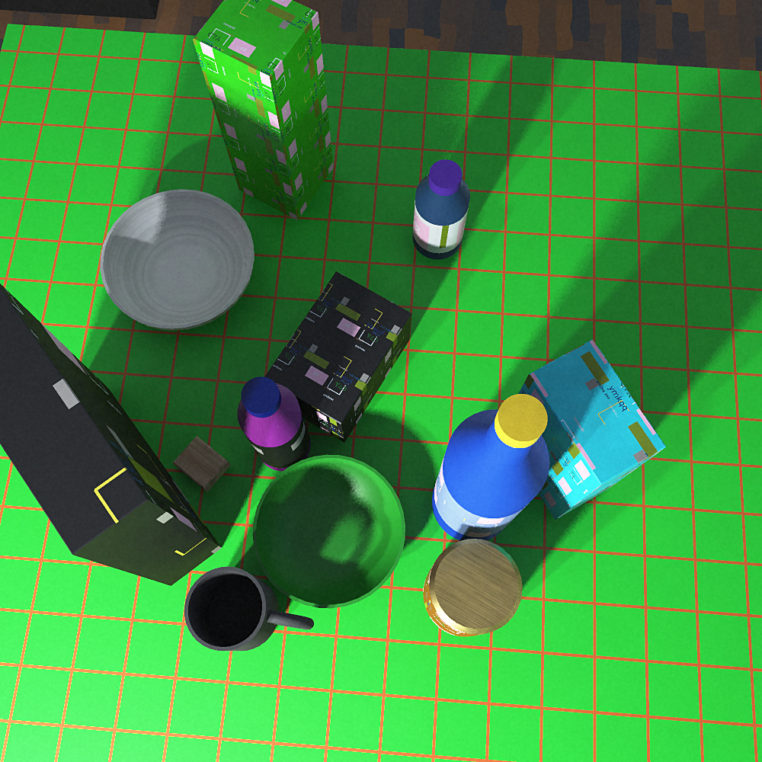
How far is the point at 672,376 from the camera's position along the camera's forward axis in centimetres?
83.5

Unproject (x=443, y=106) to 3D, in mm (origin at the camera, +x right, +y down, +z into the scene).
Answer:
(69, -303, 931)

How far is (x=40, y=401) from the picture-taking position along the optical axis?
21.88 inches

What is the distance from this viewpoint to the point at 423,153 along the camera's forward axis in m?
0.913

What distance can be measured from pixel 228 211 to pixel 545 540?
0.448 meters

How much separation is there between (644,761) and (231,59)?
0.682 meters

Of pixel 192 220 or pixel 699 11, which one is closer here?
pixel 192 220

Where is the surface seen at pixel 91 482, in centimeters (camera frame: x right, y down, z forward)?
(-18.5, 6.5, 53.9)

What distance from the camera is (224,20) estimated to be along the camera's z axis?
0.683 meters

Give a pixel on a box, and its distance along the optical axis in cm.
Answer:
(270, 98), 69.5 cm

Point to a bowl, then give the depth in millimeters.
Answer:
(328, 531), 784 millimeters

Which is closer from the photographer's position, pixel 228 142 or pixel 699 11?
pixel 228 142

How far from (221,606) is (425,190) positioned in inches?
16.72

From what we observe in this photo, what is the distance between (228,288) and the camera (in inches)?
33.66

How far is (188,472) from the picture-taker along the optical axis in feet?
2.577

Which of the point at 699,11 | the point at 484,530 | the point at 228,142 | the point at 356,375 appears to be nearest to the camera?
the point at 484,530

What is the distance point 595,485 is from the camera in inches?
25.05

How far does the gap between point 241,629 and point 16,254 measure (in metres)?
0.451

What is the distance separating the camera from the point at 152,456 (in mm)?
767
